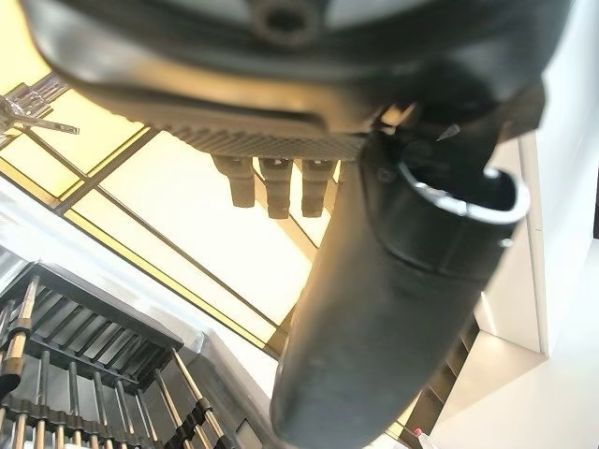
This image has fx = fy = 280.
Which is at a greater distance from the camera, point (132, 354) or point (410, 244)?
point (132, 354)
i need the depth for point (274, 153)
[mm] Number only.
77
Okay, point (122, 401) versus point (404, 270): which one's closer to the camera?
point (404, 270)
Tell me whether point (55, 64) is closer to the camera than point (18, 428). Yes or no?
Yes.
